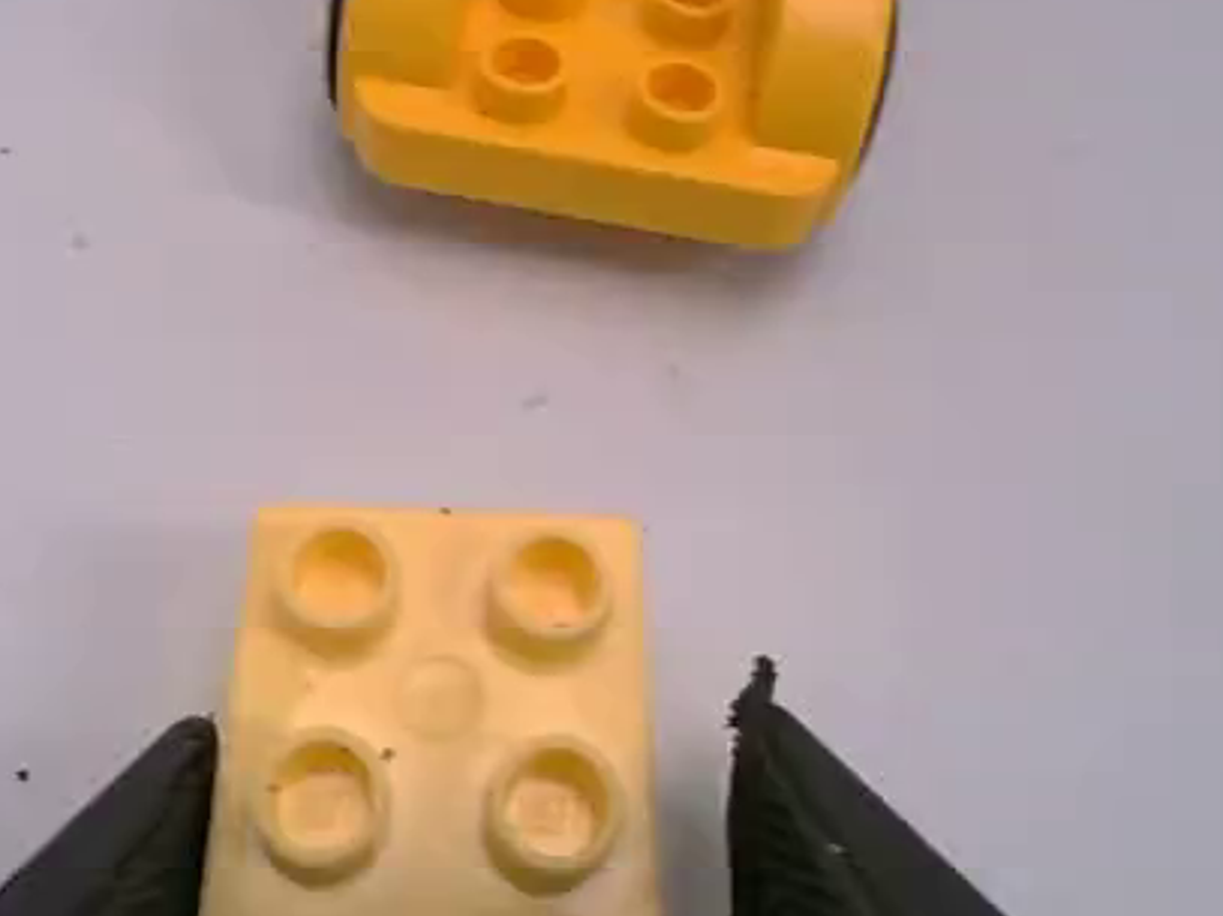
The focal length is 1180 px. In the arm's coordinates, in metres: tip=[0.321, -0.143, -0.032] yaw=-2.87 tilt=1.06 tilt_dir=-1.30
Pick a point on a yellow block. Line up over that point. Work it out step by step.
Yellow block: pixel (434, 821)
Spot straight below the gripper: (482, 776)
Offset right in the picture ≈ -0.004 m
Offset up in the picture ≈ -0.006 m
Picture right, in the arm's axes = (cos(yaw), sin(yaw)) = (cos(-2.87), sin(-2.87)) = (-0.963, -0.268)
Picture up, in the arm's axes = (-sin(yaw), cos(yaw)) = (0.268, -0.963)
Move = offset right × picture right + offset up × picture up = -0.004 × (-0.963, -0.268) + (-0.006) × (0.268, -0.963) = (0.002, 0.007) m
Target = tip + move = (0.321, -0.143) + (0.002, 0.007) = (0.323, -0.136) m
Length of the move = √(0.002² + 0.007²) = 0.007 m
Lined up already (within 0.02 m)? 0.007 < 0.02, so yes
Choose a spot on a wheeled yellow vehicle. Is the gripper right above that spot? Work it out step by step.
Wheeled yellow vehicle: pixel (614, 7)
Spot straight below the gripper: (482, 776)
Offset right in the picture ≈ 0.014 m
Offset up in the picture ≈ 0.077 m
Picture right, in the arm's axes = (cos(yaw), sin(yaw)) = (cos(-2.87), sin(-2.87)) = (-0.963, -0.268)
Picture up, in the arm's axes = (-sin(yaw), cos(yaw)) = (0.268, -0.963)
Move = offset right × picture right + offset up × picture up = 0.014 × (-0.963, -0.268) + 0.077 × (0.268, -0.963) = (0.007, -0.078) m
Target = tip + move = (0.321, -0.143) + (0.007, -0.078) = (0.328, -0.221) m
Length of the move = √(0.007² + (-0.078)²) = 0.078 m
Lined up (within 0.02 m)? 0.078 ≥ 0.02, so no
